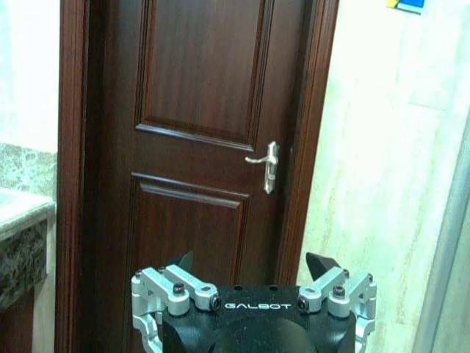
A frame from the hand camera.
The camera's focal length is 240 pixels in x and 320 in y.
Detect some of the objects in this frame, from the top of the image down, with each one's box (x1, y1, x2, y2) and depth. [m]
1. dark brown wooden door: [95, 0, 308, 352], 0.828 m
2. marble countertop: [0, 188, 55, 242], 0.641 m

